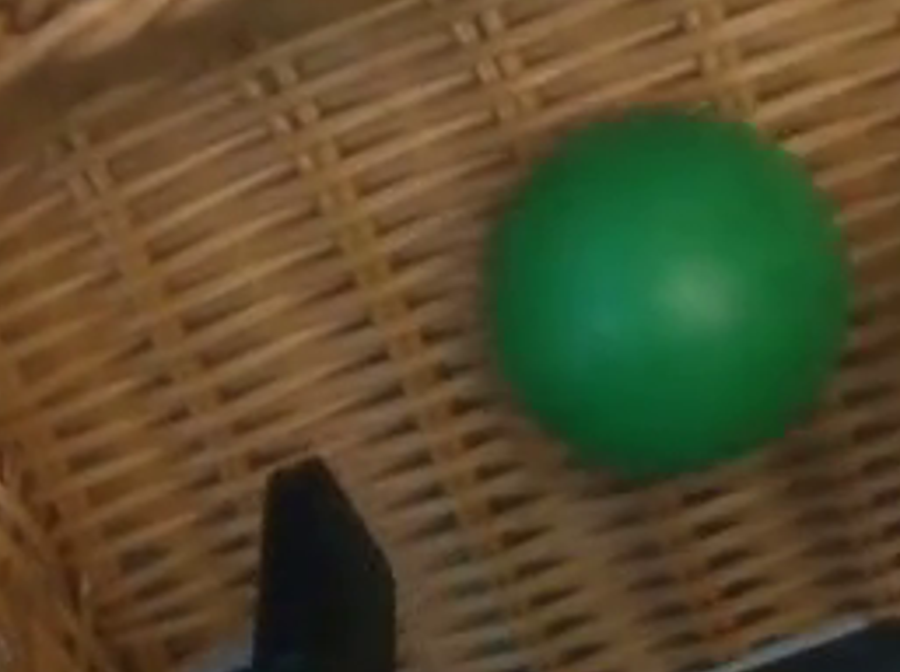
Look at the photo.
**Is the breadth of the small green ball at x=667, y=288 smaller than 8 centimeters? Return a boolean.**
True

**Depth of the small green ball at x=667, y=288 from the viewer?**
251 millimeters

